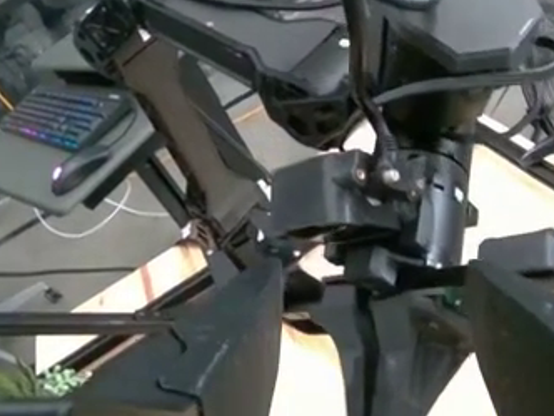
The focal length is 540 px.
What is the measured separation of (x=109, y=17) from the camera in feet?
1.47

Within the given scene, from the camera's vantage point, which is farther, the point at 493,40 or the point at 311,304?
the point at 311,304

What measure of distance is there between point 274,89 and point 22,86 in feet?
11.56

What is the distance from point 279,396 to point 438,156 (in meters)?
0.43

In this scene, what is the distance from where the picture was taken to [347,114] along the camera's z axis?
0.29 meters

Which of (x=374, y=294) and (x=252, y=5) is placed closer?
(x=374, y=294)

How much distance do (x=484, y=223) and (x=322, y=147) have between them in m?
0.40

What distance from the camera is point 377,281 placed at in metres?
0.25

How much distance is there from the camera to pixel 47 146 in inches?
49.03

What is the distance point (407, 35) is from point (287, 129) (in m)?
0.12

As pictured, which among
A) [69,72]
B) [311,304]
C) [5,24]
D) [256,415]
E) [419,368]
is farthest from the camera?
[5,24]

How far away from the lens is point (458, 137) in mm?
277

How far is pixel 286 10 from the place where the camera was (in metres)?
0.38

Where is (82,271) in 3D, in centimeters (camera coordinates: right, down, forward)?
(-81.1, 26.5, 239.4)

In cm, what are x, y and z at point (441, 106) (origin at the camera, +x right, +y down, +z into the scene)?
(7.9, -4.9, 25.3)

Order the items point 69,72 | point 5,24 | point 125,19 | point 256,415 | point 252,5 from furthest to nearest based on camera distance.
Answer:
point 5,24
point 69,72
point 125,19
point 252,5
point 256,415

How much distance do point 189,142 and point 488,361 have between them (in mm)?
527

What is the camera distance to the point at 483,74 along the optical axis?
230mm

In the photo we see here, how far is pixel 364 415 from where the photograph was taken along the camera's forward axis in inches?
9.59

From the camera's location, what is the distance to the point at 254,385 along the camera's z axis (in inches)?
3.28

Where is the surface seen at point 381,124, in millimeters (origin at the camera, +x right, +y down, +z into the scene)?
(48, -38, 245)

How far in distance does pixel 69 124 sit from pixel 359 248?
1.10 m
